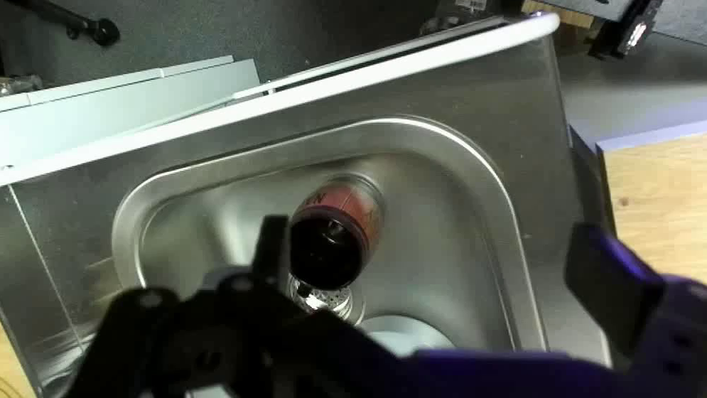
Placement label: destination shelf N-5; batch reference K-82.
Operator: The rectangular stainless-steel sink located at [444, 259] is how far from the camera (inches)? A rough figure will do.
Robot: The rectangular stainless-steel sink located at [444, 259] is at a depth of 24 inches.
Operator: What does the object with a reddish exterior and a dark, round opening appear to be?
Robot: It appears to be a cup or a similar cylindrical container.
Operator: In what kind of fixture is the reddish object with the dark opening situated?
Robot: It is situated in a stainless-steel sink.
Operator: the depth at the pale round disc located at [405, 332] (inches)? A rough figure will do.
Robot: The estimated depth of the pale round disc located at [405, 332] from the camera is 24 inches.
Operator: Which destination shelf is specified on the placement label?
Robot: The destination shelf specified is N-5.
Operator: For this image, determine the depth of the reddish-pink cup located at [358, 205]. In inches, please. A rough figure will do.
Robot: Along the camera's viewing axis, the reddish-pink cup located at [358, 205] is 22 inches out.
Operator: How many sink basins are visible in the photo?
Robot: There is one sink basin visible.
